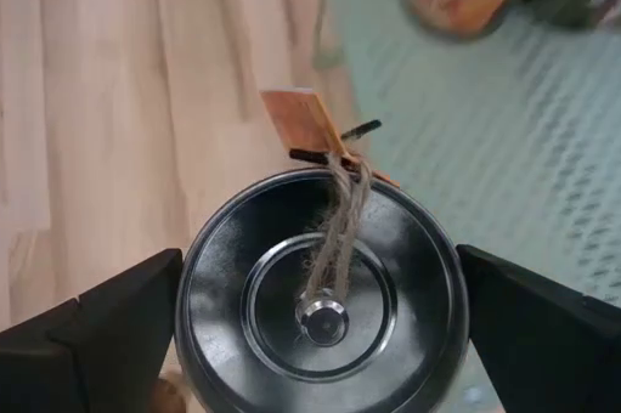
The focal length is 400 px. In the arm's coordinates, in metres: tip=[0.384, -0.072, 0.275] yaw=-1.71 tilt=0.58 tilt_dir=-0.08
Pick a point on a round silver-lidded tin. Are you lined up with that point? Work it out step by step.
Round silver-lidded tin: at (320, 294)
Going straight down, the gripper lands at: (318, 264)
Gap right in the image ≈ -0.001 m
Gap up in the image ≈ -0.008 m
Image right, in the arm's axes = (cos(yaw), sin(yaw)) = (cos(-1.71), sin(-1.71)) = (-0.139, -0.990)
Image up, in the arm's axes = (-sin(yaw), cos(yaw)) = (0.990, -0.139)
Move = gap right × image right + gap up × image up = -0.001 × (-0.139, -0.990) + (-0.008) × (0.990, -0.139) = (-0.008, 0.002) m
Target = tip + move = (0.384, -0.072) + (-0.008, 0.002) = (0.376, -0.070) m
Distance to move = √((-0.008)² + 0.002²) = 0.008 m
Lined up (within 0.02 m)? 0.008 < 0.02, so yes
